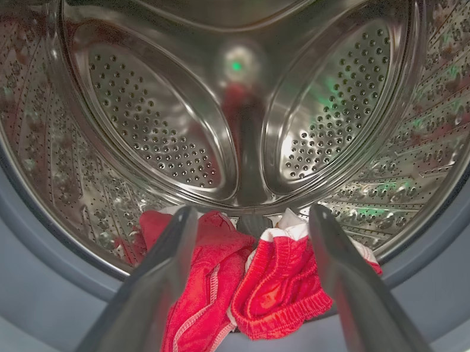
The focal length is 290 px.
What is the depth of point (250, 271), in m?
0.229
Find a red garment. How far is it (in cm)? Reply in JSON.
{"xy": [282, 298], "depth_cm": 22.0}
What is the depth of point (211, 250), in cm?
25.2
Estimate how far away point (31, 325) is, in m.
0.147
